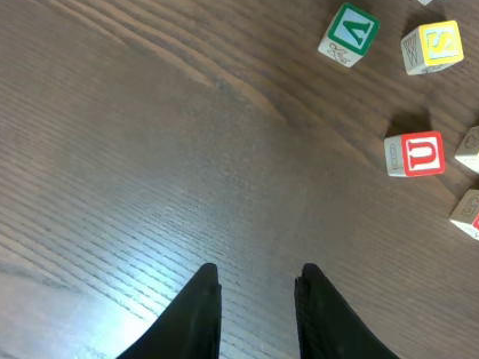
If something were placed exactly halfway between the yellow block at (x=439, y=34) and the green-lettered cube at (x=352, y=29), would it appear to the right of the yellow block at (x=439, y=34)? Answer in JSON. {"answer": "no"}
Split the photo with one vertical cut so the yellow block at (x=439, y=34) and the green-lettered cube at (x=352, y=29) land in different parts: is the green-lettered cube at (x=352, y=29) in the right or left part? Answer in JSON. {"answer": "left"}
